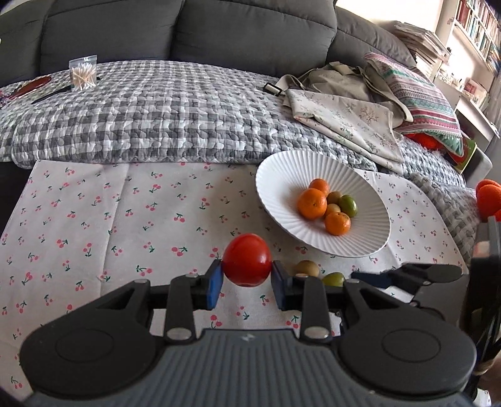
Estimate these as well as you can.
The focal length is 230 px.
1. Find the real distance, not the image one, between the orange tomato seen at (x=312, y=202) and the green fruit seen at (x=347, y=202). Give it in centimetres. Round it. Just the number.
6
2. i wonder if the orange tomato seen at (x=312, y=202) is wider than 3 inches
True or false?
false
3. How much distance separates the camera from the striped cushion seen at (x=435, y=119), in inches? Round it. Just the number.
20
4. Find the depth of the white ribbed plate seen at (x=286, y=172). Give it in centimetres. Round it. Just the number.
36
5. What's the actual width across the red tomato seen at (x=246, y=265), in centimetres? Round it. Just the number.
3
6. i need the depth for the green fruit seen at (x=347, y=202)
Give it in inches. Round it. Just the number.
13
